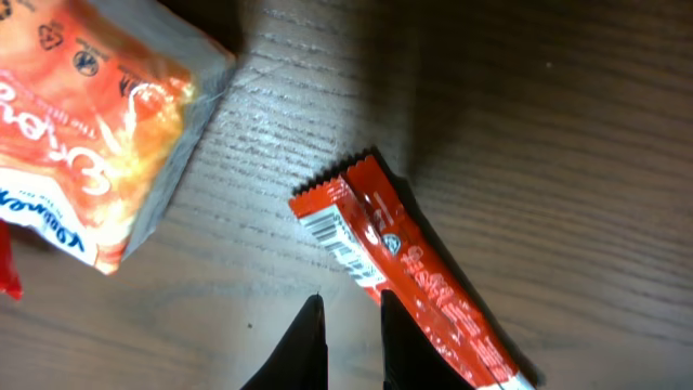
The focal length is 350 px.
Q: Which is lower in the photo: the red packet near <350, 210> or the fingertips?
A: the fingertips
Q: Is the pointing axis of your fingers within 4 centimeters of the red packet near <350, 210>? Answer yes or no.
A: yes
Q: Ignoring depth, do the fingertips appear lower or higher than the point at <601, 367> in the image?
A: higher
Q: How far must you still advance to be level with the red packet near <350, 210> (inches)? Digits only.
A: 1.1
